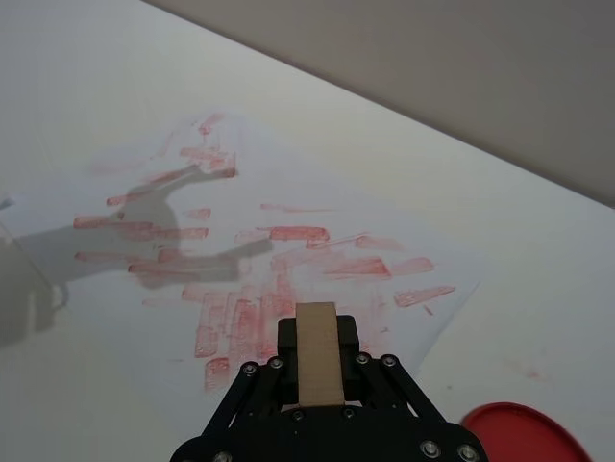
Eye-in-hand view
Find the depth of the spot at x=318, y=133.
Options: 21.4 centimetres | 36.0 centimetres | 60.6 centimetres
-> 36.0 centimetres
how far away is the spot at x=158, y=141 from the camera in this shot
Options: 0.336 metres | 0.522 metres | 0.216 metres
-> 0.336 metres
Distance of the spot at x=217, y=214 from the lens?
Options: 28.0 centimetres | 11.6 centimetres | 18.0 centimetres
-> 28.0 centimetres
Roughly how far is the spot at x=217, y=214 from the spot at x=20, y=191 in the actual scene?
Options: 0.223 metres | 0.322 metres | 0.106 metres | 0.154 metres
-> 0.154 metres
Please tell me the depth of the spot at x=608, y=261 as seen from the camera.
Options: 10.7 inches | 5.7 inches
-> 10.7 inches
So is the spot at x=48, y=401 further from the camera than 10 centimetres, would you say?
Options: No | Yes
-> Yes
